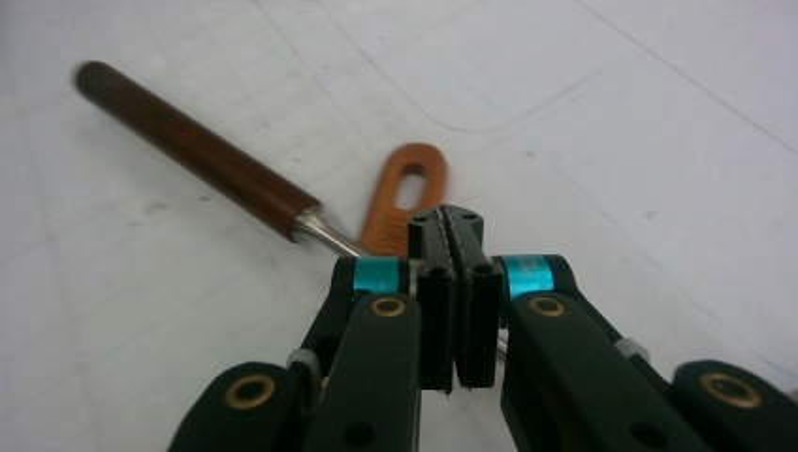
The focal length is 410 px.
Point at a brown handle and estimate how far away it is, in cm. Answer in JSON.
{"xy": [253, 185], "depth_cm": 14.4}
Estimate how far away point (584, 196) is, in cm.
14.8
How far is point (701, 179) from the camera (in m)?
0.147
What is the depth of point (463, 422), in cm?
11.9
